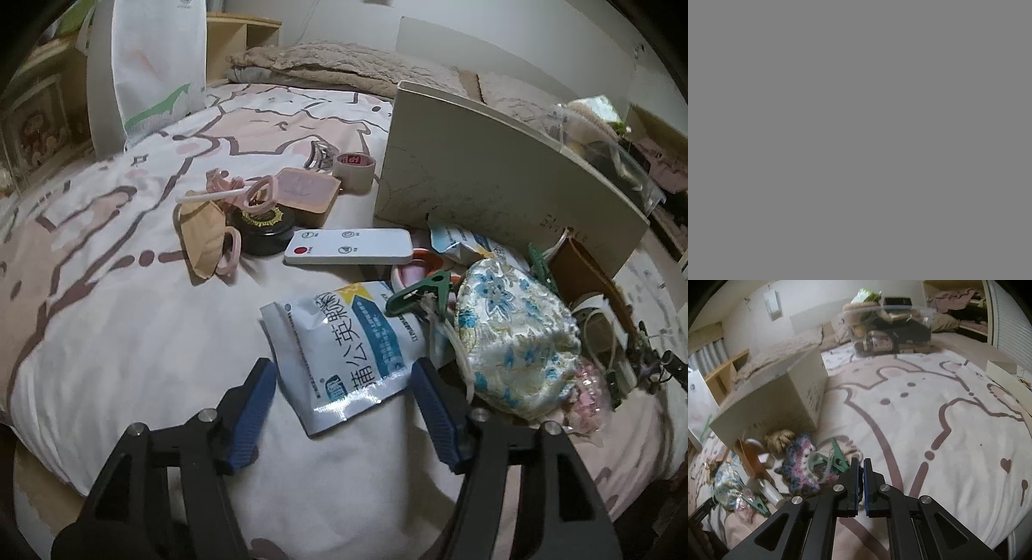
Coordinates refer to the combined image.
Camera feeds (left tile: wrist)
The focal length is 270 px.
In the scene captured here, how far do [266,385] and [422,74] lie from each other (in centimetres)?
100.3

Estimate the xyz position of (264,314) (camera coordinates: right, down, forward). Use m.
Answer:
(-0.039, 0.010, 0.131)

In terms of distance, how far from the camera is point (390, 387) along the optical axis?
0.116 m

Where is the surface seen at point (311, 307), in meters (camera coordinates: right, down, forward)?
(-0.015, 0.006, 0.128)

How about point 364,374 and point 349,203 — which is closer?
point 364,374

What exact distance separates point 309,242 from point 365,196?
10.4cm

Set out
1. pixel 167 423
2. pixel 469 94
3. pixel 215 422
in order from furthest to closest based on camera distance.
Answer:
pixel 469 94, pixel 167 423, pixel 215 422

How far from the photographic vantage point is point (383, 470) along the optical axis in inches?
3.80

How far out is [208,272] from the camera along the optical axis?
151mm

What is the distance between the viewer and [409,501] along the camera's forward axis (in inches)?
3.44

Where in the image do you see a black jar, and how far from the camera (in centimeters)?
(264,228), 17.0 centimeters

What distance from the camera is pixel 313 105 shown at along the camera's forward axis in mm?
487

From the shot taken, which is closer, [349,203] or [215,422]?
[215,422]

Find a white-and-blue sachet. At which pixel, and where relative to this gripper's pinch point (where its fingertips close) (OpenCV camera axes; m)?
(340,341), offset (0.000, -0.014, -0.011)

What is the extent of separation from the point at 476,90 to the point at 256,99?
0.882 meters

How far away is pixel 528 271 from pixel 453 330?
117 millimetres

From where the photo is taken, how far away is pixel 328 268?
6.79 inches

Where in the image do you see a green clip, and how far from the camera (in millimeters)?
[422,293], 130 millimeters

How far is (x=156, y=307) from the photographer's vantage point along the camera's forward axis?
12.9 cm

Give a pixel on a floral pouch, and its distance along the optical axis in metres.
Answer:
(512, 332), 0.111 metres

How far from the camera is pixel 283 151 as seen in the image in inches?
12.15

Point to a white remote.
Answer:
(349, 252)

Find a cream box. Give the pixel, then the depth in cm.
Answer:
[494,172], 16.5 cm
